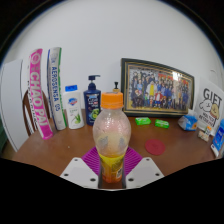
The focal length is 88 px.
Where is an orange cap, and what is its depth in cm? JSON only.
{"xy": [112, 99], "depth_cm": 8.7}
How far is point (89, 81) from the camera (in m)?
0.56
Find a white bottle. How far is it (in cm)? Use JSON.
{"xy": [73, 107], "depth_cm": 35.7}
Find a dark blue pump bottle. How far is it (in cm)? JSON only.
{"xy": [92, 100], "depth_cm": 38.2}
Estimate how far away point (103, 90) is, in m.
0.58
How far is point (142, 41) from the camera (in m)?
0.43
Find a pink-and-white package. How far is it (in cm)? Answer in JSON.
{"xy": [40, 92], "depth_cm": 24.4}
